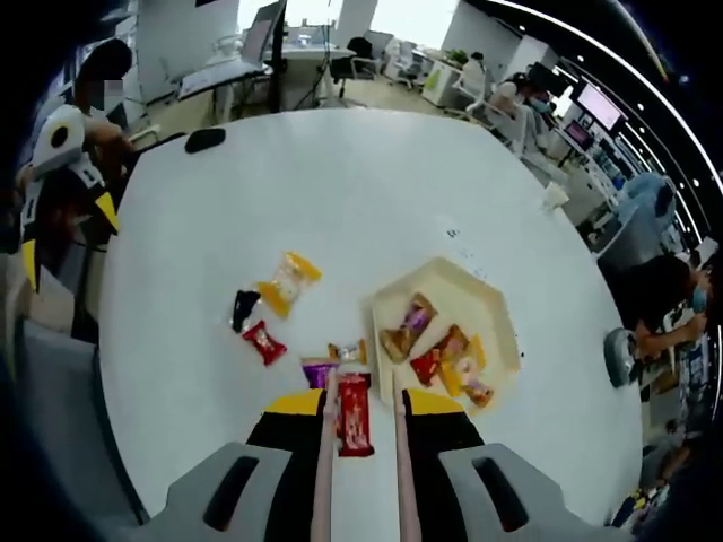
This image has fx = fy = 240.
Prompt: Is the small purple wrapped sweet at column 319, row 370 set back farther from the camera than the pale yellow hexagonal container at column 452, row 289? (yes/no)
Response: No.

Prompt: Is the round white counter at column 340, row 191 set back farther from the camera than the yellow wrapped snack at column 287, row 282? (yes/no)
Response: Yes.

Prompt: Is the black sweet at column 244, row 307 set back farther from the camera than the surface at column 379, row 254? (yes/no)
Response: No.

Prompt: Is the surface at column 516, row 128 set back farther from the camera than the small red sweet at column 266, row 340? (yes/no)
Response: Yes.

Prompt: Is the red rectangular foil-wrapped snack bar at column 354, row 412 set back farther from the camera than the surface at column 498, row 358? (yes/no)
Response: No.

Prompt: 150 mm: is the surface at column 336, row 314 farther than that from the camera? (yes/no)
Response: Yes.

